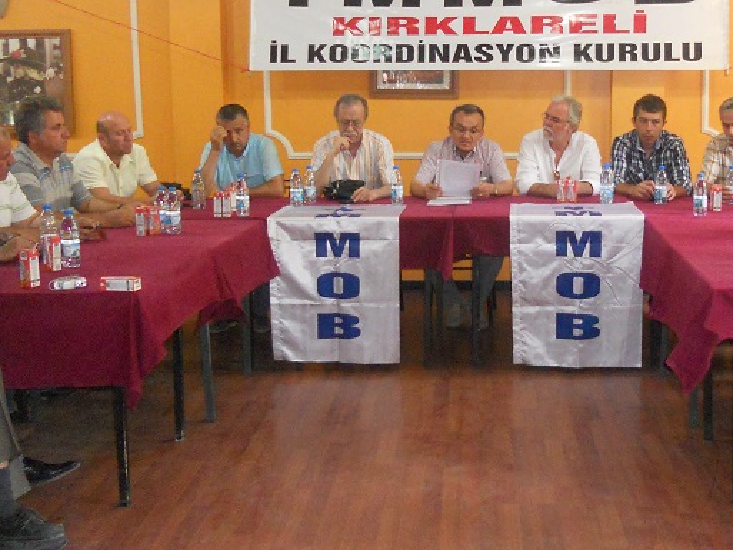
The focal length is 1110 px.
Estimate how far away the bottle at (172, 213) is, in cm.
511.4
